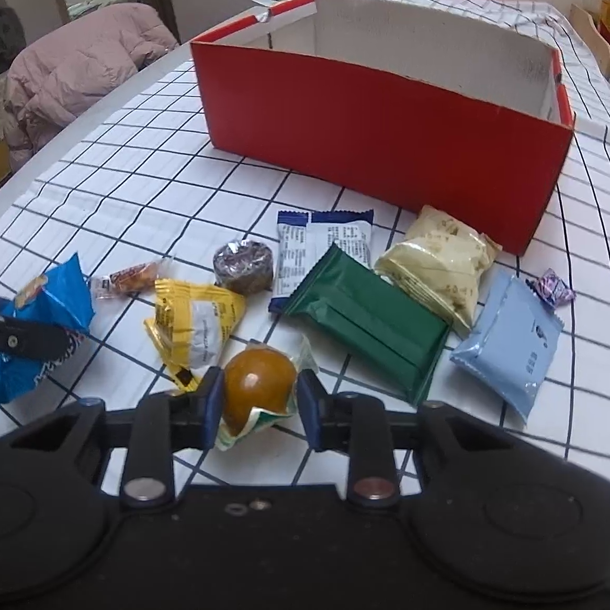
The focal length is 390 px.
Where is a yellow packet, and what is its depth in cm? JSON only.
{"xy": [190, 327], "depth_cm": 19.5}
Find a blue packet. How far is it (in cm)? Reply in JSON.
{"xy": [512, 341], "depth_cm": 18.0}
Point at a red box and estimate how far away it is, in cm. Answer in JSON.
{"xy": [407, 105], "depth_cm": 20.4}
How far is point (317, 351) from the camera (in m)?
0.216
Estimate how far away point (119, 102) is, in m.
0.461
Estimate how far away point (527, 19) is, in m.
0.524
